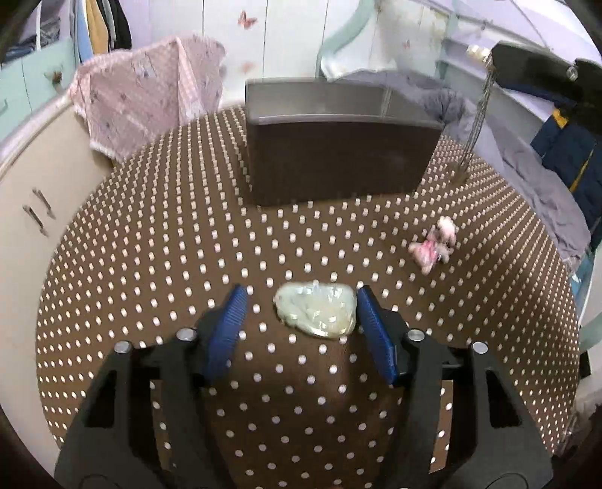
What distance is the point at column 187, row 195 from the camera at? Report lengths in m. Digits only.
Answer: 0.169
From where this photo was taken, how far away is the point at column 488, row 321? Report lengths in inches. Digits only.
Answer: 4.4
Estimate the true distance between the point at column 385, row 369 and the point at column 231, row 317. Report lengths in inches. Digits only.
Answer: 2.5
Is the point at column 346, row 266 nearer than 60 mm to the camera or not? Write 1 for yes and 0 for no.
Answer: 0
